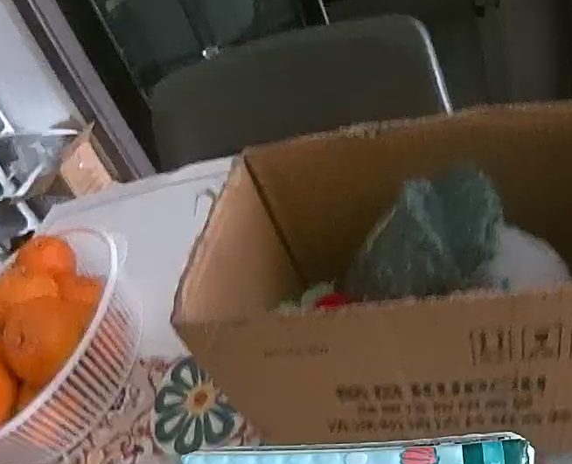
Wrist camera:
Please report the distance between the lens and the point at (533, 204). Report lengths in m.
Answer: Approximately 0.327 m.
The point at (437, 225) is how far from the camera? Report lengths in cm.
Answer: It's roughly 29.0 cm from the lens.
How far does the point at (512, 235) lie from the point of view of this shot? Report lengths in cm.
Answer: About 31.1 cm.
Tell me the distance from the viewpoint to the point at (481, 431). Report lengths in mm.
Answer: 263 mm.
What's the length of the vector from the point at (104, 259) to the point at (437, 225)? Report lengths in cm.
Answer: I'd say 36.0 cm.
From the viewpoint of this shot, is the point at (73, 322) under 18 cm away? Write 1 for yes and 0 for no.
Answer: 0
